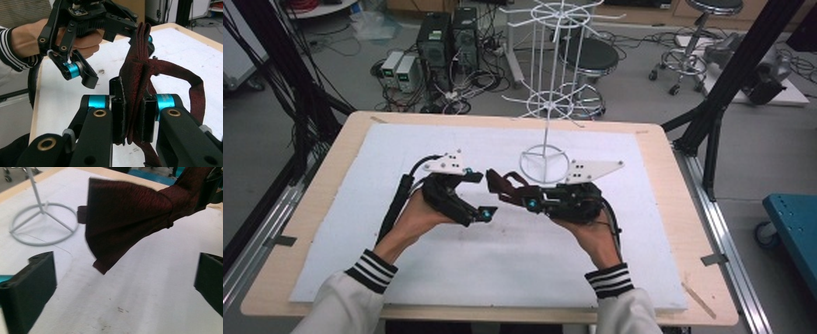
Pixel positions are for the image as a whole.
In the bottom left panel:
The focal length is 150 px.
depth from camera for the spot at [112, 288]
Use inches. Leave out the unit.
9.3
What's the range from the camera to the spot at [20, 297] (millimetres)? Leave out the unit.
59
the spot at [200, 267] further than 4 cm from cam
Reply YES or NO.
YES.
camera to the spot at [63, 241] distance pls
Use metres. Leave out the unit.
0.289
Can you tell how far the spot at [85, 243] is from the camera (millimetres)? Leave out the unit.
290
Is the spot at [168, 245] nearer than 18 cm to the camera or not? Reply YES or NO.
NO.
